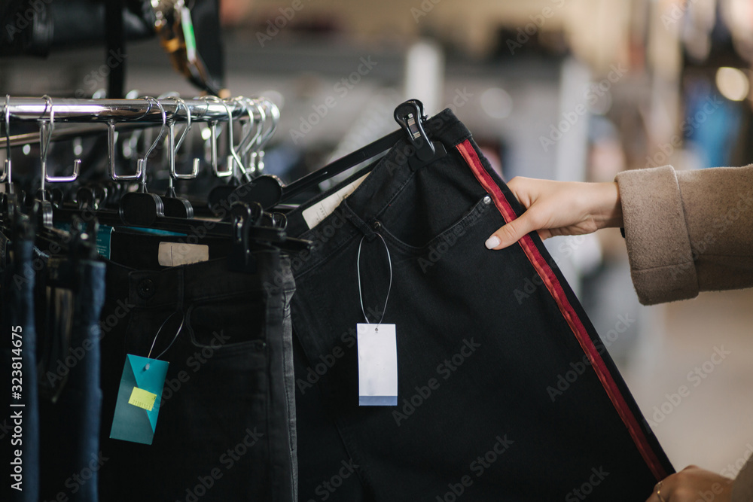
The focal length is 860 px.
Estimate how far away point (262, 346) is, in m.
0.850
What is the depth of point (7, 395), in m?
0.769
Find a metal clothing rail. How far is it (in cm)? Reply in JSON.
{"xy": [120, 111], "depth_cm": 90.8}
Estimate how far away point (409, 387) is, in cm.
98.2
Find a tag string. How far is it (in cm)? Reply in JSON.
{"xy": [359, 279], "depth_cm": 97.4}
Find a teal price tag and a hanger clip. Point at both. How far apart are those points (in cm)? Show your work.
Teal price tag: pixel (138, 400), depth ≈ 89.7 cm
Hanger clip: pixel (418, 134), depth ≈ 95.0 cm
Offset across the image ≈ 40.7 cm
Depth offset = 95.0 − 89.7 = 5.3 cm
Distance = √(offset across the image² + depth offset²) = √(40.7² + 5.3²) = 41.0 cm
